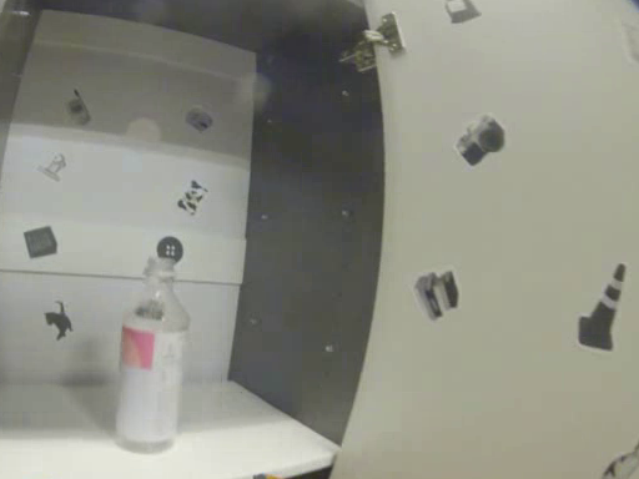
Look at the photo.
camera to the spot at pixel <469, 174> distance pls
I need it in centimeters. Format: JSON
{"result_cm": 10.0}
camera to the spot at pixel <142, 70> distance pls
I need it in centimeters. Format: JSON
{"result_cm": 14.7}
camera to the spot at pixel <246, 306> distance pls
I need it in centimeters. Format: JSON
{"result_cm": 16.9}
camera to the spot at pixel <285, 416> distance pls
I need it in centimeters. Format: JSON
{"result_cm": 13.9}
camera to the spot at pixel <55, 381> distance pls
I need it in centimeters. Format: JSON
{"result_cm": 11.9}
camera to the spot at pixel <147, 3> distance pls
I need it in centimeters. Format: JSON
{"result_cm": 13.1}
